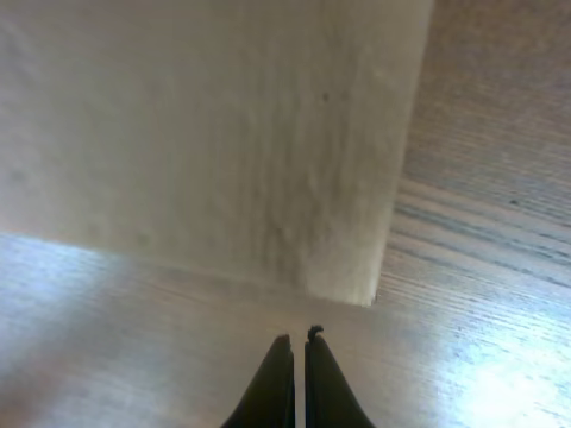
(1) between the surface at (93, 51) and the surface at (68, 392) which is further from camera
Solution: surface at (68, 392)
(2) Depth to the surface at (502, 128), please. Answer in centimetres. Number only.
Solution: 16.4
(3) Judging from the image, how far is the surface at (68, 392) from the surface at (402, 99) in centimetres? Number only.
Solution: 30.9
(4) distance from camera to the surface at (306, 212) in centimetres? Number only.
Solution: 19.1
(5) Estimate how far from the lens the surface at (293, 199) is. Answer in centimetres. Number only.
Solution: 19.0
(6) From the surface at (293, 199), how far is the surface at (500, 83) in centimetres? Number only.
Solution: 10.4
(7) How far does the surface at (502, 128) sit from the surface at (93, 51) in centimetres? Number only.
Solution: 19.6
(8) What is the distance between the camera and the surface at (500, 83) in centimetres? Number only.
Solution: 15.9
